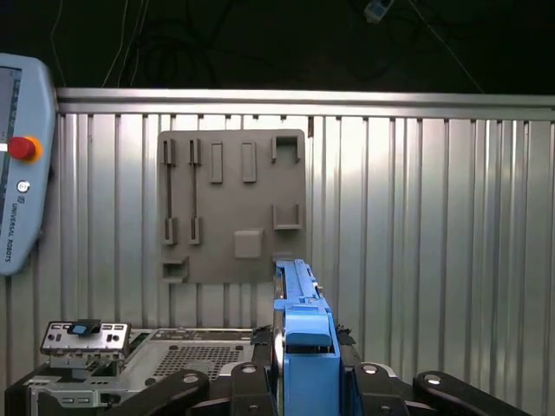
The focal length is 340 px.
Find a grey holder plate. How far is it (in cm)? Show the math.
Position in the image: (231, 209)
Opposite edges: (232, 130), (232, 282)
Apparent size = 282 - 130 = 152 px
Physical size ≈ 21.7 cm
Depth = focal length * physical size / apparent size = 340 * 21.7 / 152 = 48.5 cm
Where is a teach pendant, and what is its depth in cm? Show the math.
Position in the image: (22, 173)
Opposite edges: (28, 57), (28, 255)
Apparent size = 255 - 57 = 198 px
Physical size ≈ 26.5 cm
Depth = focal length * physical size / apparent size = 340 * 26.5 / 198 = 45.5 cm
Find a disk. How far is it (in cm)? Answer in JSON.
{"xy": [303, 321], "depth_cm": 13.2}
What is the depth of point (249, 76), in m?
1.31
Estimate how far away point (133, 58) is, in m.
1.31
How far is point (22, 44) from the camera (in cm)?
131.6
